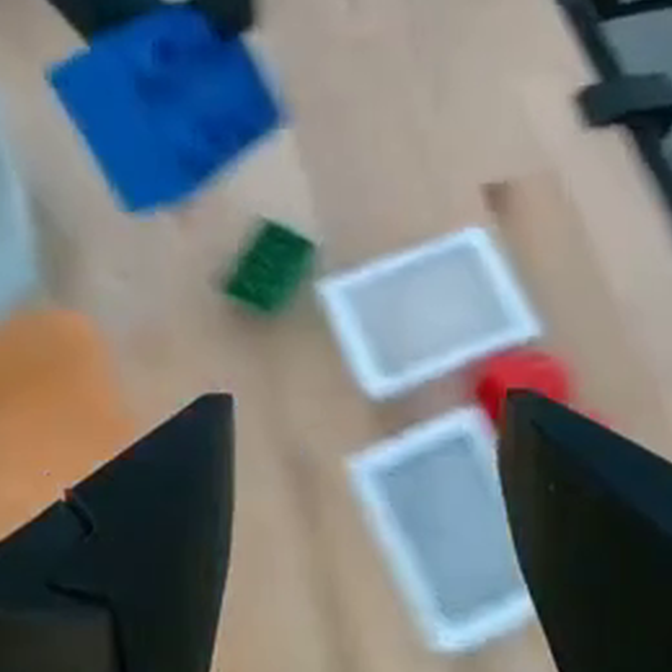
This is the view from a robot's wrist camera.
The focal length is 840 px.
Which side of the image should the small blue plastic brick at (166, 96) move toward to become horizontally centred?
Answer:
right
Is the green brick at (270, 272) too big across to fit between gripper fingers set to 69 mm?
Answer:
no
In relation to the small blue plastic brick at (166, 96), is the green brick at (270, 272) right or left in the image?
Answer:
right
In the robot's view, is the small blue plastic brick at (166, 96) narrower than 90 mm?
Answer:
yes
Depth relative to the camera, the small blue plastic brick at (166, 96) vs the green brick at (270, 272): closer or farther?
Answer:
closer
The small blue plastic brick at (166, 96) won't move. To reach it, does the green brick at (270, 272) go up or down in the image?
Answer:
up
